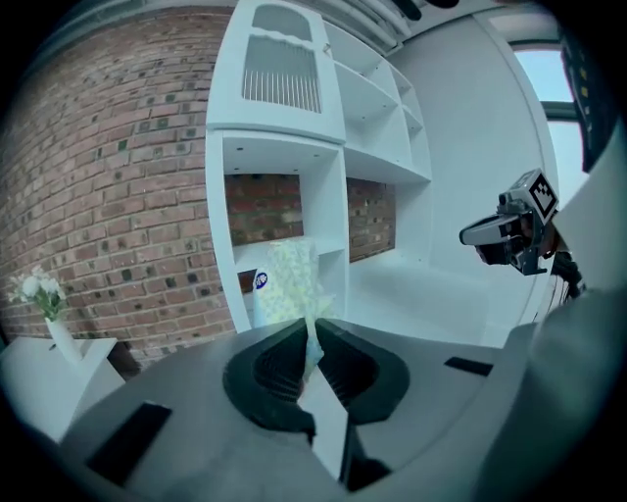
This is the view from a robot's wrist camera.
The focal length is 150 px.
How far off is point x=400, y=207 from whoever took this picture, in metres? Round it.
0.88m
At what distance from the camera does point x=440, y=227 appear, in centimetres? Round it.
70cm
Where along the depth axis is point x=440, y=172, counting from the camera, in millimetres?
623mm
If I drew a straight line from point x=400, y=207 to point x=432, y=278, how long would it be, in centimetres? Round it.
50cm
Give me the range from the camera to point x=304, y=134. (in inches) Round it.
11in
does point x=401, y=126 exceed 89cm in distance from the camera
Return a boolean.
false
